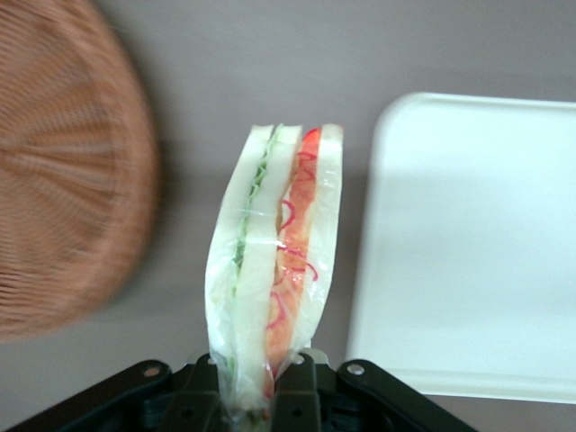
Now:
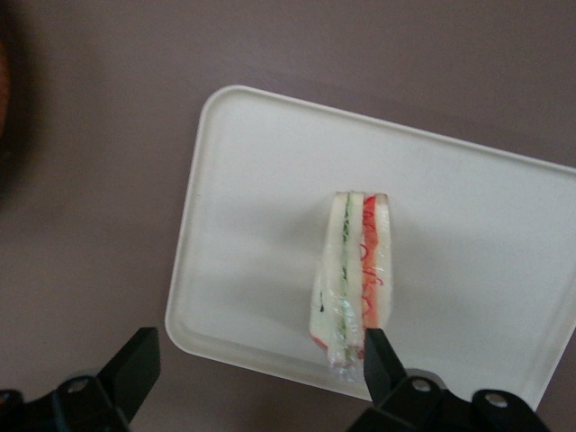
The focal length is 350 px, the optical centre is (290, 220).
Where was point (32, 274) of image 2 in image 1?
[191, 341]
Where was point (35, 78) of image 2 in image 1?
[172, 128]
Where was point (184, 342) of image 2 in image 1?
hidden
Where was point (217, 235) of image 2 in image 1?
[399, 264]
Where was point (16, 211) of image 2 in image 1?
[165, 277]
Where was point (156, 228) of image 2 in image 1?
hidden
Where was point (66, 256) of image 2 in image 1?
hidden
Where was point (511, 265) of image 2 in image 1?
out of view
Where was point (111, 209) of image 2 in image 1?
hidden
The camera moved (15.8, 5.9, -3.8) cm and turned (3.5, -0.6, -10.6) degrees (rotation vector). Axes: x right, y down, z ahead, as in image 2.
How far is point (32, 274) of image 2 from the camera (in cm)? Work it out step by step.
Same point in image 1: (191, 341)
Lens distortion: small
With the camera's turn undone = (191, 341) rotated by (-3.5, 0.6, 10.6) degrees = (170, 344)
Shift in x = 170 - 32 = 138 px
Pixels from centre = 170 - 290 = -120 px
Depth = (focal length · move right - pixels from centre · move ahead) / shift = (350 · 15.8 - (-120) · (-3.8)) / 138 = (5530 - 456) / 138 = 5074 / 138 = 36.8 cm
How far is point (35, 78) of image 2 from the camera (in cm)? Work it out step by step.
Same point in image 1: (172, 128)
Lens distortion: small
With the camera's turn undone = (172, 128) rotated by (-3.5, 0.6, 10.6) degrees = (194, 131)
Shift in x = 194 - 35 = 159 px
Pixels from centre = 194 - 290 = -96 px
Depth = (focal length · move right - pixels from centre · move ahead) / shift = (350 · 15.8 - (-96) · (-3.8)) / 159 = (5530 - 364.8) / 159 = 5165.2 / 159 = 32.5 cm
